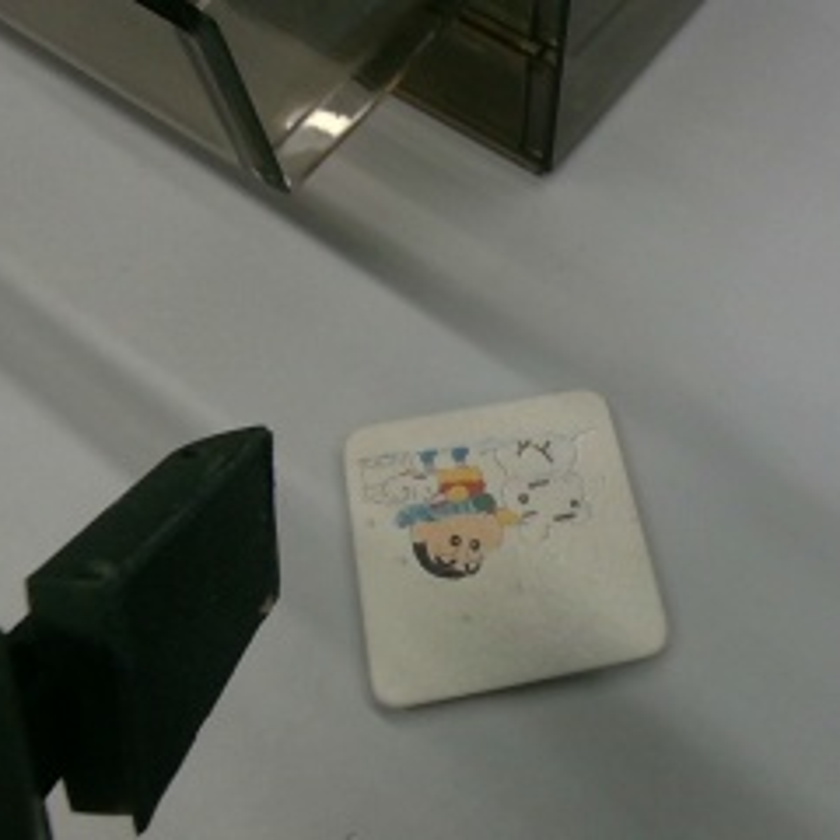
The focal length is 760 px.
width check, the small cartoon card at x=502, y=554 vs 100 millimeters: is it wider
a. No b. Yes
a. No
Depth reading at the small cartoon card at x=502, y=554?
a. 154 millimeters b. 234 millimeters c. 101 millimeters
a. 154 millimeters
